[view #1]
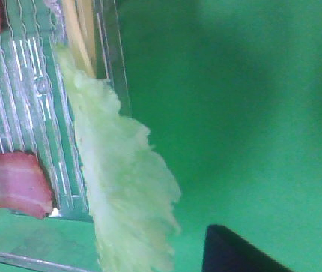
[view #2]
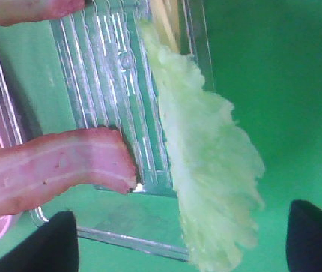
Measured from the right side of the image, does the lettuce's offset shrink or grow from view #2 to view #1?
grow

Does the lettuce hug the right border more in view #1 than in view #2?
no

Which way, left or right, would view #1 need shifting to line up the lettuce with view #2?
right

